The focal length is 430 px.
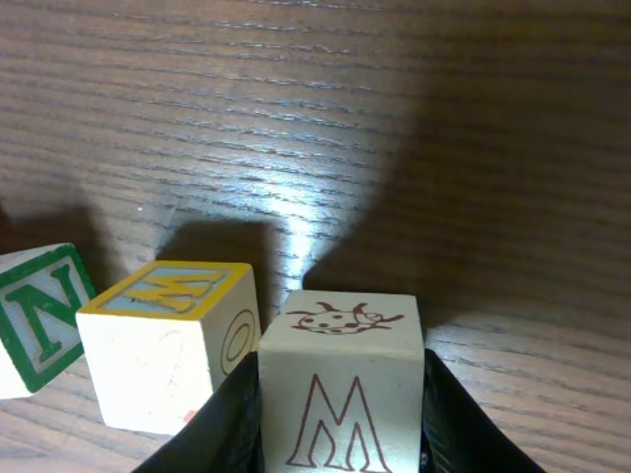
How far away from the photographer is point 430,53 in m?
0.09

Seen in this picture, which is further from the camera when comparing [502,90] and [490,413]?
[490,413]

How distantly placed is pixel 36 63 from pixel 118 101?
23 mm

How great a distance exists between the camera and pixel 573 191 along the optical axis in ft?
0.29

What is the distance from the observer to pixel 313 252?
0.350ft

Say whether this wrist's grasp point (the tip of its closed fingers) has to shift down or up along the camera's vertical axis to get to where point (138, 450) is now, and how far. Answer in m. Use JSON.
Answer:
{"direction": "down", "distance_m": 0.038}

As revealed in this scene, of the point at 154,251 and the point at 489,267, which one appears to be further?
the point at 154,251

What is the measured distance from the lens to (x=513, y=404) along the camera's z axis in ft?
0.35

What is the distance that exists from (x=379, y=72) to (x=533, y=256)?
0.175 ft

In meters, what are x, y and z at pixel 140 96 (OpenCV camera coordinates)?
(-0.042, -0.034, 0.104)

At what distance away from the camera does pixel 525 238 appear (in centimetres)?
9.3

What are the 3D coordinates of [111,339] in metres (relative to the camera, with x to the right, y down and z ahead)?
(-0.043, 0.022, 0.091)

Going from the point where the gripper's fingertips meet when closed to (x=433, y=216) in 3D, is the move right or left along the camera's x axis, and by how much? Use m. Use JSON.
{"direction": "right", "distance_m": 0.023}

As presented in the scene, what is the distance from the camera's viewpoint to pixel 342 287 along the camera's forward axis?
0.11 m

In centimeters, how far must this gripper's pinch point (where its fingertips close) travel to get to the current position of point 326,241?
3.5

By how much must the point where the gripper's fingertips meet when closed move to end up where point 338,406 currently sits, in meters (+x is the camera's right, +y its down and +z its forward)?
(0.000, -0.002, -0.015)

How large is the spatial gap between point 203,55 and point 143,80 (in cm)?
1.6

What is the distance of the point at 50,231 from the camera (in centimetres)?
12.4

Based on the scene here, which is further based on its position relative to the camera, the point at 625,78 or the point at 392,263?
the point at 392,263

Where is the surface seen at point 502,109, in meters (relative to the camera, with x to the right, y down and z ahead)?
(0.039, -0.026, 0.086)

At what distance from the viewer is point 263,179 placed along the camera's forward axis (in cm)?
10.4

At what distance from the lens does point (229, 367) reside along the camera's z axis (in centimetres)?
9.9

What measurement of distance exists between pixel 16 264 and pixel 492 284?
117 mm

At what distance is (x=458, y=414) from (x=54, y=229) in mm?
116

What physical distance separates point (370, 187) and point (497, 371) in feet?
0.19
